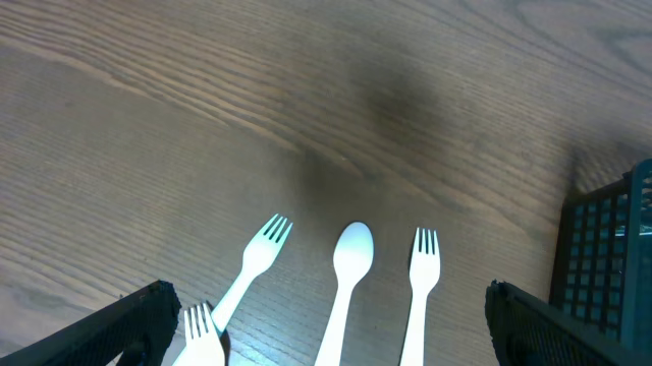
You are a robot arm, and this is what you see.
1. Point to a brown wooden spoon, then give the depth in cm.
No brown wooden spoon in view.
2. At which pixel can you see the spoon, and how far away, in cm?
column 348, row 265, 28.1 cm
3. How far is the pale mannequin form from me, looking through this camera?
Not visible.
